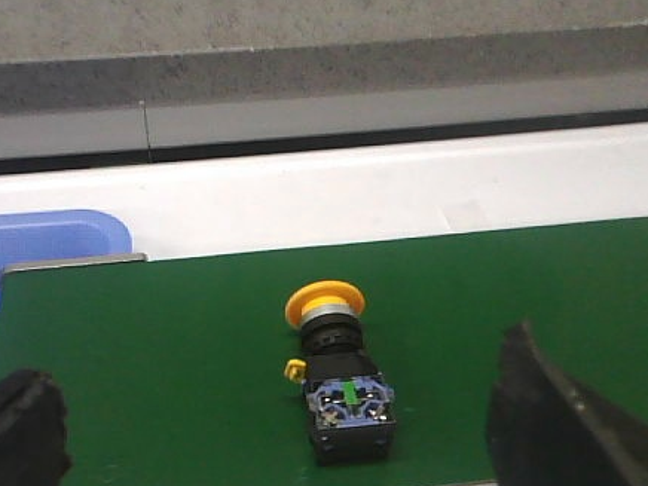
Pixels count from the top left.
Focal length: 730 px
[request] Give me the range from the camera to the spot at pixel (104, 350).
a: 35.2 cm
b: 20.3 cm
[reply] a
[request] distance from the spot at pixel (15, 446) to the button at pixel (341, 373)?
a: 41.2 cm
b: 23.1 cm
c: 12.9 cm
d: 7.2 cm
[reply] b
[request] Not the pixel distance, the real one: how far is the spot at pixel (413, 266) from the spot at pixel (589, 115)?
a: 28.0 cm
b: 8.3 cm
c: 4.5 cm
d: 15.3 cm
[reply] a
[request] How much is the distance from the spot at pixel (210, 464) to the spot at pixel (104, 350)?
a: 5.3 cm
b: 8.3 cm
[reply] b
[request] Determine whether the spot at pixel (589, 115) or the button at pixel (341, 373) is closer to the camera.
a: the button at pixel (341, 373)
b: the spot at pixel (589, 115)
[reply] a
